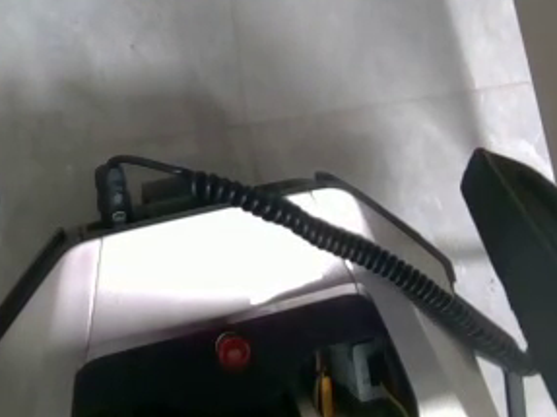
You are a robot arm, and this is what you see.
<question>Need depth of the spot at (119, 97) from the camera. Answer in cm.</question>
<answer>69.7 cm</answer>
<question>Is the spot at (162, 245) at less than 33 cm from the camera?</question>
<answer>nope</answer>
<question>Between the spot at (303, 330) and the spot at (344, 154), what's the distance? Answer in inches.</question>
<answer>12.6 in</answer>
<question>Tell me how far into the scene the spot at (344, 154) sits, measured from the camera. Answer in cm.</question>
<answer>81.4 cm</answer>
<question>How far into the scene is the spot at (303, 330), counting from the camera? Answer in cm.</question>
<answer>55.1 cm</answer>
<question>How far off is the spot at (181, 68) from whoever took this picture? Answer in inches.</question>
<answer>28.4 in</answer>
